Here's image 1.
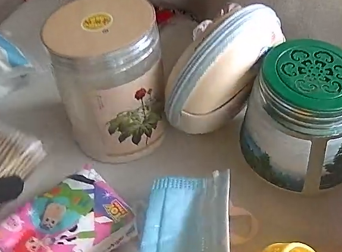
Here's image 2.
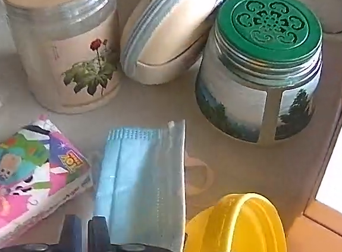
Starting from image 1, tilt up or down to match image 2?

Down.

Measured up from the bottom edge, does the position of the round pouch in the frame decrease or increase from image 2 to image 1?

Decrease.

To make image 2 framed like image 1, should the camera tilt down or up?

Up.

